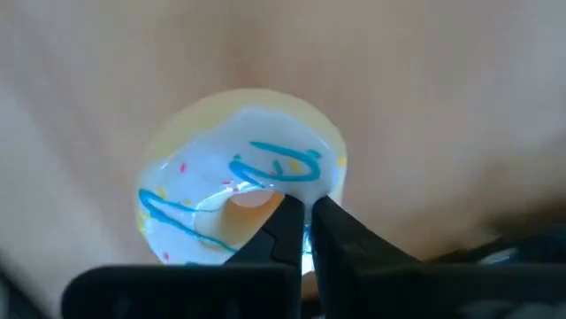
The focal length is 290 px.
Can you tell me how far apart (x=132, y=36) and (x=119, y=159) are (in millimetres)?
65

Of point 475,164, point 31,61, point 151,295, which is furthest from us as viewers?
point 475,164

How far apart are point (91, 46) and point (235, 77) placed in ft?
0.221

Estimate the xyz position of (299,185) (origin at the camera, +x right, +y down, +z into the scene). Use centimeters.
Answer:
(0.5, 0.9, 10.1)

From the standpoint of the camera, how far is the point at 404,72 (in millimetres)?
153

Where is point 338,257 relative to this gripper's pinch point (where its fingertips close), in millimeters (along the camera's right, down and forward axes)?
(3, 6, -36)

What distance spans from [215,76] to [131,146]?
6.0cm

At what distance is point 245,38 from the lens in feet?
0.453

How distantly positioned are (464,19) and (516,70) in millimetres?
45

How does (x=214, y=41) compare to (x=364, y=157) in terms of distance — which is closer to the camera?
(x=214, y=41)

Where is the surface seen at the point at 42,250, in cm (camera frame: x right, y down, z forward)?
(-15.1, 5.7, 17.7)

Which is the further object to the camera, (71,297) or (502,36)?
(502,36)

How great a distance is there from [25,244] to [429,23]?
0.263 meters

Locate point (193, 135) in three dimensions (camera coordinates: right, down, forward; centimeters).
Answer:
(-3.1, -0.8, 9.8)

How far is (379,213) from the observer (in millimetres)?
190

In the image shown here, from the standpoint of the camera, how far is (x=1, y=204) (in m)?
0.163

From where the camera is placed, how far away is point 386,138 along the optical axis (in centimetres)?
16.8

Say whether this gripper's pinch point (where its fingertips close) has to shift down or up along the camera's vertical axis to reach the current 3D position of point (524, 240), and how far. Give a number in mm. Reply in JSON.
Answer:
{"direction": "down", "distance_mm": 37}

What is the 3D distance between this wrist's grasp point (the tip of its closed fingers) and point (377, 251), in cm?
4.6

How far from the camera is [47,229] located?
0.171m

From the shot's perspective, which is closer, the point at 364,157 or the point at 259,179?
the point at 259,179

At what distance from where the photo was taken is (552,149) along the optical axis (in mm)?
182

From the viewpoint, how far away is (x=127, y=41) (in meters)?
0.134

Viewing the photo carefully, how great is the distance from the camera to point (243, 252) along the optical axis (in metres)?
0.062

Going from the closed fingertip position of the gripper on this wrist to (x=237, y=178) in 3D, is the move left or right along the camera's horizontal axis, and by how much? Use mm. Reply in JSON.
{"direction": "left", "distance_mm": 27}

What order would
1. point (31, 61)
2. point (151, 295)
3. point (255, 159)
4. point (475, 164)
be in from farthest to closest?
1. point (475, 164)
2. point (31, 61)
3. point (255, 159)
4. point (151, 295)

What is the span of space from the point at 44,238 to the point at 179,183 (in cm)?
13.8
